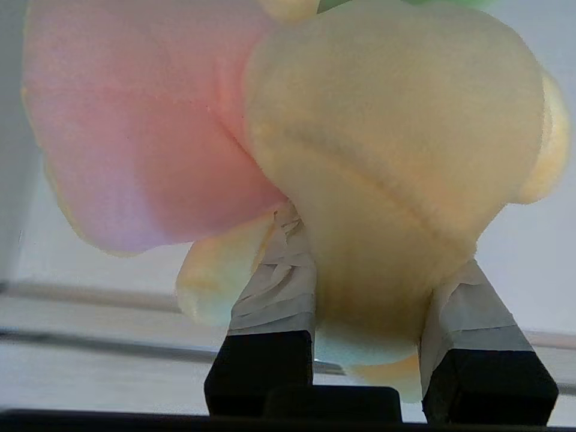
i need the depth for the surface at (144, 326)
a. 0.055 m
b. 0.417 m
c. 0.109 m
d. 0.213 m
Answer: d.
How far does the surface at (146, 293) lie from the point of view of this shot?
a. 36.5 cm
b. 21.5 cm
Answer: b.
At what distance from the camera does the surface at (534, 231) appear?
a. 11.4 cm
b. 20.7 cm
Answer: b.
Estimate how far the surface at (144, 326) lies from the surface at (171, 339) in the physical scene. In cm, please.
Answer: 1.6 cm
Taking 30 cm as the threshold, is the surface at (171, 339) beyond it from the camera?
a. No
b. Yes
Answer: a.
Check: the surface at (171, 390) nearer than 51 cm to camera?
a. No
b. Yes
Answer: b.
